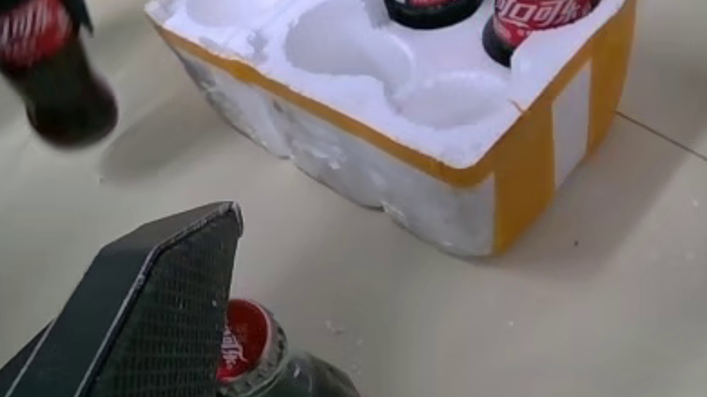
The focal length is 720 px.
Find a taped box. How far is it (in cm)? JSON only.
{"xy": [455, 142], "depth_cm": 32.9}
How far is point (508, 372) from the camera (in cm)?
36.3
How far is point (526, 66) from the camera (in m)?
0.35
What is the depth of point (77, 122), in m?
0.44
